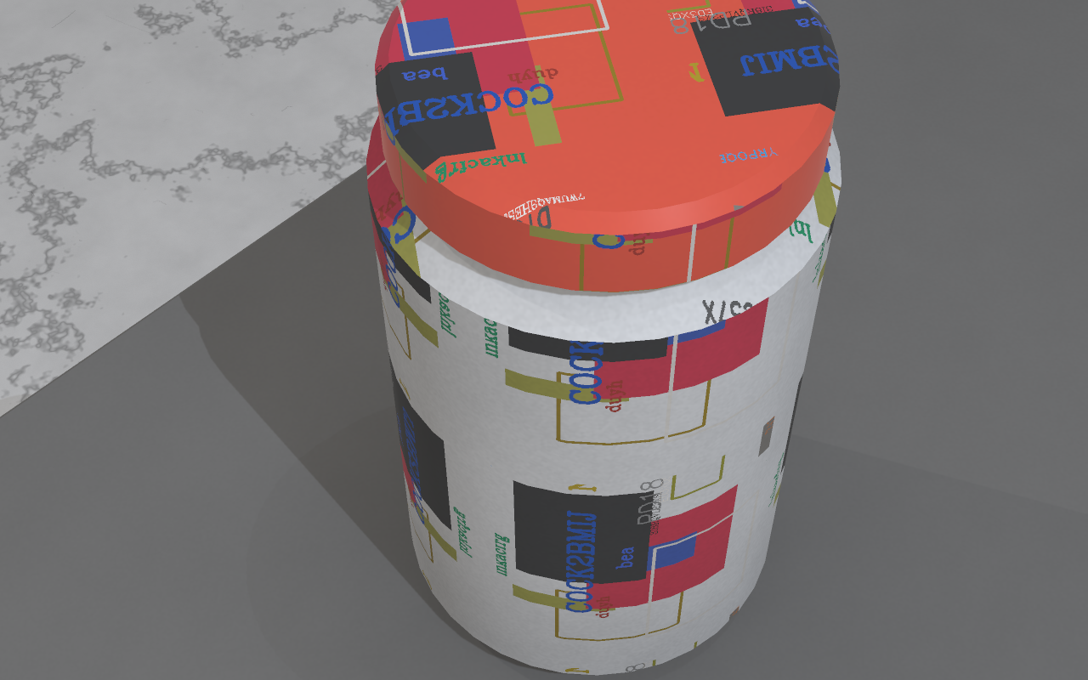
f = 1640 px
whether pixel (798, 418) is farther from the viewer than the jar at (599, 305)
Yes.
Could you estimate how far pixel (484, 419) is from the camera?
About 235 mm.
Is pixel (962, 556) in excess of 710 mm from the lens?
No.
What depth would a depth sensor at the camera report for pixel (114, 380)?
About 336 mm.
